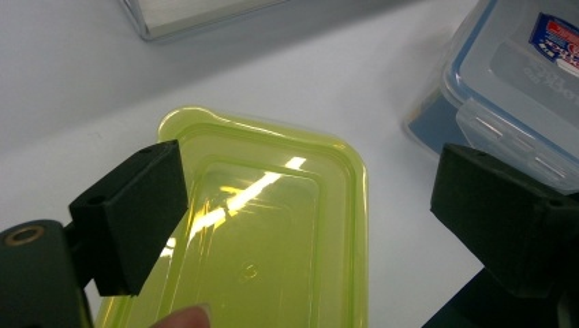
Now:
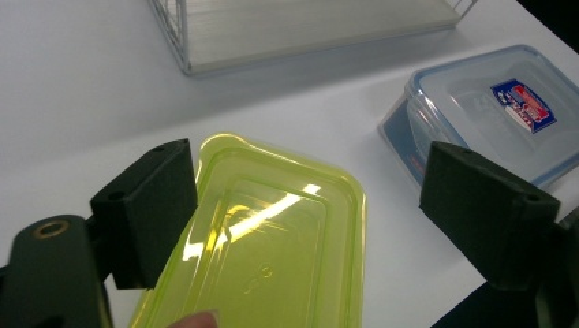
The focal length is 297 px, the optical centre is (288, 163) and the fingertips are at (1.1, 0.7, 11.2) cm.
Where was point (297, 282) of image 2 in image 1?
[292, 269]
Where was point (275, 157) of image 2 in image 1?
[253, 131]
